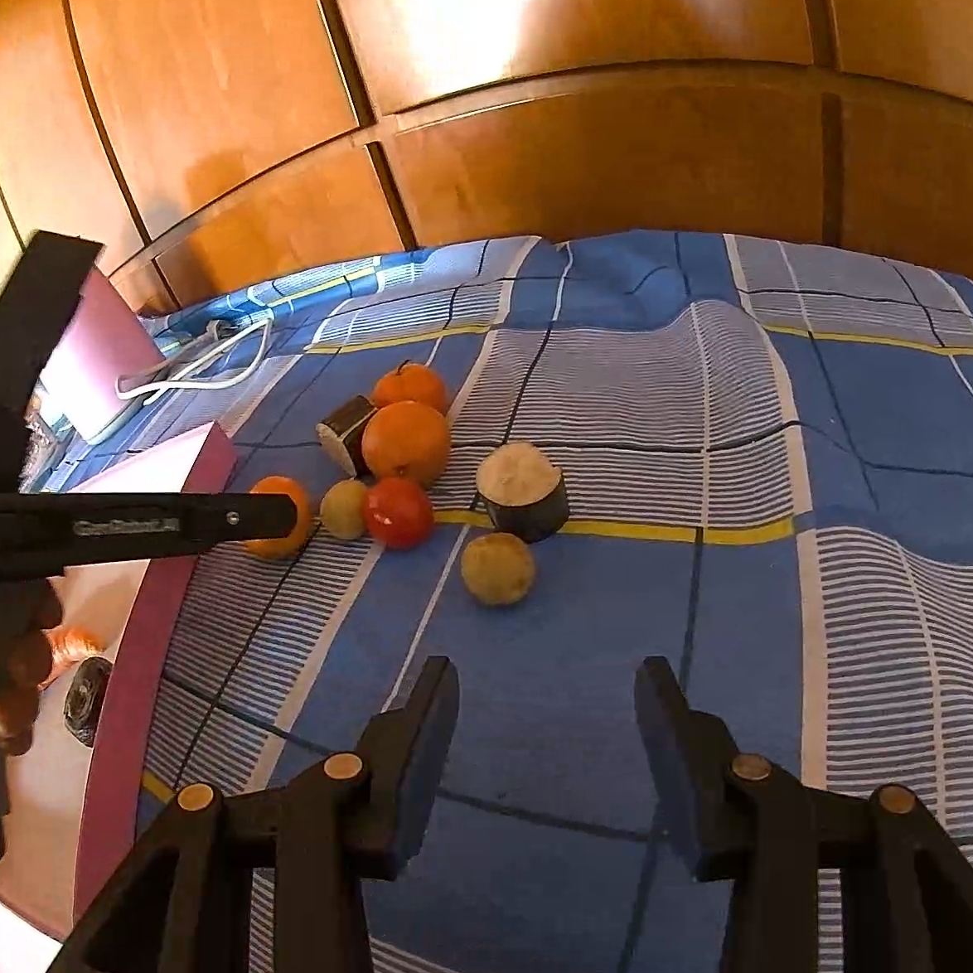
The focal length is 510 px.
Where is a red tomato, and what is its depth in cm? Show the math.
Pixel: (397, 510)
Endpoints: (381, 480), (413, 545)
Apparent span = √((413 − 381)² + (545 − 480)²) = 72 px
Actual span ≈ 3.0 cm
Distance from the camera = focal length × actual span ÷ apparent span = 510 × 3.0 ÷ 72 = 21.2 cm
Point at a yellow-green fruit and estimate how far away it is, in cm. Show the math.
Pixel: (498, 566)
Endpoints: (461, 569), (534, 569)
Apparent span = 534 − 461 = 73 px
Actual span ≈ 2.5 cm
Distance from the camera = focal length × actual span ÷ apparent span = 510 × 2.5 ÷ 73 = 17.5 cm
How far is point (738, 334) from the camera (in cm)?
23.2
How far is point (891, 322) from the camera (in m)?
0.248
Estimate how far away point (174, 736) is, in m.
0.159
